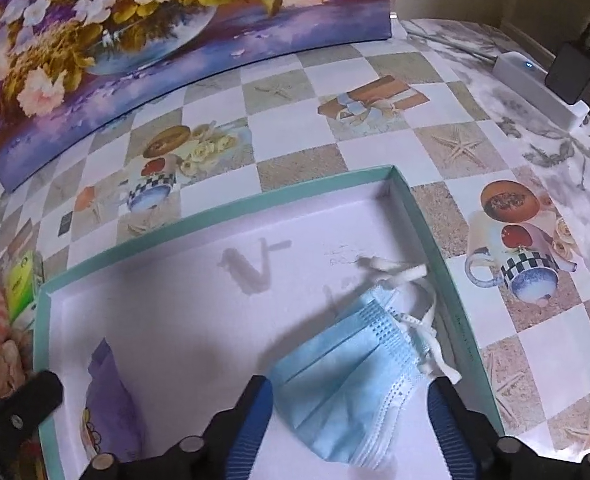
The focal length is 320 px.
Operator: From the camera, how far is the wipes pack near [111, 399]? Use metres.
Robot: Its depth is about 0.156m.
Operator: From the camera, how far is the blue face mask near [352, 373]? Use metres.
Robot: Its depth is about 0.144m.
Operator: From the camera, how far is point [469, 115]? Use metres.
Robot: Its depth is about 0.258m.
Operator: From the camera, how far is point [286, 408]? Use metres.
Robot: Its depth is about 0.148m.
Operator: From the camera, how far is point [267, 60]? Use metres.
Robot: Its depth is about 0.342m.
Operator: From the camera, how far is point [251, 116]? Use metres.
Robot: Its depth is about 0.290m.
